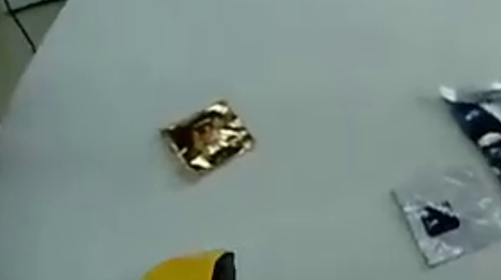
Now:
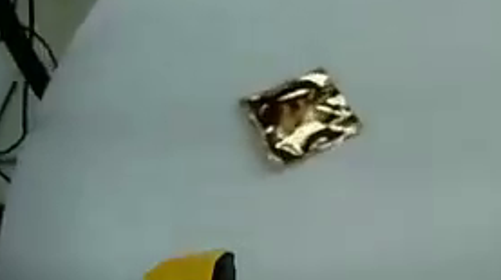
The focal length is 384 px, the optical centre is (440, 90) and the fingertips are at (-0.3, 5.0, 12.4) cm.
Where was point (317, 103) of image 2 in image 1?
[220, 127]
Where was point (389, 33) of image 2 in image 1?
[278, 66]
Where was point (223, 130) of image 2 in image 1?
[147, 156]
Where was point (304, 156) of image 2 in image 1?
[212, 168]
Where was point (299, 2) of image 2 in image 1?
[204, 48]
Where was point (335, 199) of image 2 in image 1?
[237, 198]
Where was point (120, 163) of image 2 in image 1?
[66, 189]
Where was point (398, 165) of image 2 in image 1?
[286, 168]
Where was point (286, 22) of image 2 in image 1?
[194, 65]
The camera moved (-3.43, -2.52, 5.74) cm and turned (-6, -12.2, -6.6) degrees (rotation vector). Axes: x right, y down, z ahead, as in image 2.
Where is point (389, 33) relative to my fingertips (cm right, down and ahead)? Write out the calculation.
Same point in image 1: (278, 66)
Lens distortion: too large to triangulate
Estimated depth: about 29.3 cm
Right of the camera: about -3.9 cm
Down from the camera: about -4.5 cm
From the fingertips = (right, down, depth) - fingertips = (-3.9, -4.5, 29.3) - (-0.3, 5.0, 12.4) = (-3.6, -9.5, 16.9) cm
If I closed now, would that point be between the fingertips? no
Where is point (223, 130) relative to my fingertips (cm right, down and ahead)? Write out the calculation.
Same point in image 1: (147, 156)
Lens distortion: significant, but it mostly cancels in the depth
Without the rotation = (147, 156) rotated by (6, 12.2, 6.6) degrees = (259, 84)
Shift in y = 84 - 130 = -46 px
Pixels from centre = 84 - 90 = -6 px
Depth = (focal length * move down - pixels from centre * move ahead) / shift = (384 * (-2.52) - (-6) * 5.74) / (-46) = (-967.68 - (-34.44)) / (-46) = -933.24 / (-46) = 20.3 cm
Right of the camera: about -13.1 cm
Down from the camera: about 2.4 cm
From the fingertips = (right, down, depth) - fingertips = (-13.1, 2.4, 20.3) - (-0.3, 5.0, 12.4) = (-12.8, -2.6, 7.9) cm
If I closed now, would that point be between the fingertips? no
